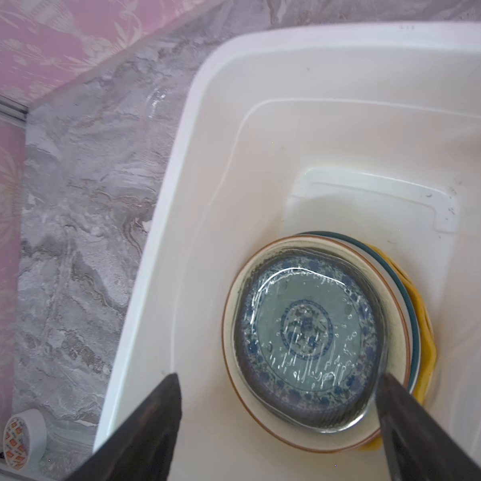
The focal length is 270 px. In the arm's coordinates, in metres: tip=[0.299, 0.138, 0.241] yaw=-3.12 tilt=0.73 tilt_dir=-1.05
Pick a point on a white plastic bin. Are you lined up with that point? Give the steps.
White plastic bin: pixel (441, 141)
Going straight down, the gripper lands at: (349, 324)
Gap right in the picture ≈ 0.080 m
Gap up in the picture ≈ 0.133 m
Picture right, in the arm's axes = (cos(yaw), sin(yaw)) = (cos(-3.12), sin(-3.12)) = (-1.000, -0.022)
Picture up, in the arm's axes = (-sin(yaw), cos(yaw)) = (0.022, -1.000)
Move = gap right × picture right + gap up × picture up = 0.080 × (-1.000, -0.022) + 0.133 × (0.022, -1.000) = (-0.077, -0.135) m
Target = tip + move = (0.299, 0.138) + (-0.077, -0.135) = (0.222, 0.003) m
Length of the move = √((-0.077)² + (-0.135)²) = 0.155 m
Lined up (within 0.02 m)? 0.155 ≥ 0.02, so no
